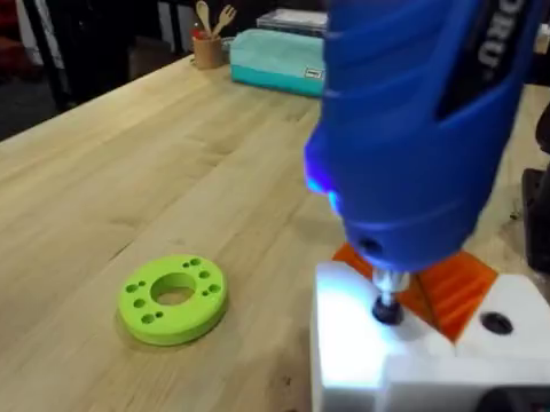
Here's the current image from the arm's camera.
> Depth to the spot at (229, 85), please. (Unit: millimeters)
About 761 mm.
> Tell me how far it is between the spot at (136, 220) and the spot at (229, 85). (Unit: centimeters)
About 39.5 cm, straight-line.
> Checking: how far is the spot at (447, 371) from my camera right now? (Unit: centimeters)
About 7.6 cm.
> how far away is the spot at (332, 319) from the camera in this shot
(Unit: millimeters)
Around 102 mm.
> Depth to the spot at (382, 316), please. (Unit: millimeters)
It's roughly 102 mm from the lens.
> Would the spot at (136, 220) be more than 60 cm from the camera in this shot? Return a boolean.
False
